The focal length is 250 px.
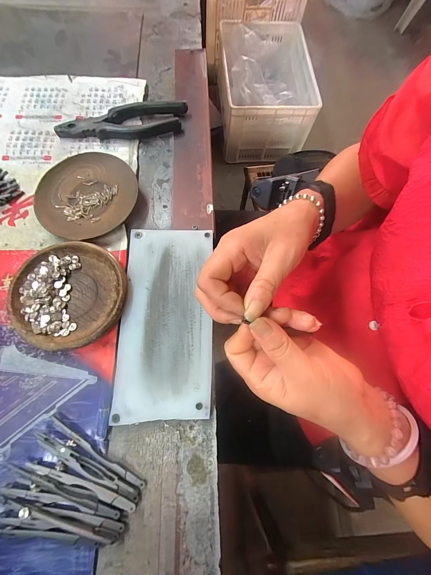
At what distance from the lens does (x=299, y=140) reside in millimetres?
1055

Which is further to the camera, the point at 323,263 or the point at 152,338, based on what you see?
the point at 323,263

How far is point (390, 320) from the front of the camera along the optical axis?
24.2cm

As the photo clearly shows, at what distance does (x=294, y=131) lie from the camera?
1.013 meters

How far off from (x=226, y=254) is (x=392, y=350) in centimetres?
18.8

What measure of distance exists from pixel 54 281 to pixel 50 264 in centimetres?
2.0

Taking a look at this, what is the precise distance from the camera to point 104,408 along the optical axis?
0.786 feet

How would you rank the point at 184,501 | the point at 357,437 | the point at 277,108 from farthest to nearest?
the point at 277,108 → the point at 184,501 → the point at 357,437

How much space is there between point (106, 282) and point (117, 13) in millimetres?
494

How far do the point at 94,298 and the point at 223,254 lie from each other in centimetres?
15.5

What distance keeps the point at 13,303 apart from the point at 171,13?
0.526 meters

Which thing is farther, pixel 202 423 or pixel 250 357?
pixel 202 423

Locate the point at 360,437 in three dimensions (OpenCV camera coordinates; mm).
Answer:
(111, 114, 193)

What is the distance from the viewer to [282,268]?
199mm

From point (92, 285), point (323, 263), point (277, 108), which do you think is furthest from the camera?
point (277, 108)

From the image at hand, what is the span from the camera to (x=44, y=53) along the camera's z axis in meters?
0.396

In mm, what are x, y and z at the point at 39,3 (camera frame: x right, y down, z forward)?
(-303, -489, 436)

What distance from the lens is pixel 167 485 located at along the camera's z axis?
8.89 inches

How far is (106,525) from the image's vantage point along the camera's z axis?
21.0 cm

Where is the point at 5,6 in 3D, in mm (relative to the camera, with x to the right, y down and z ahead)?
(-353, -472, 426)

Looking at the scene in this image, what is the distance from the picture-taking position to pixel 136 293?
268 millimetres

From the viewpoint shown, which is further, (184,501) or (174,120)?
(174,120)

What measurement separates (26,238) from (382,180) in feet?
1.377
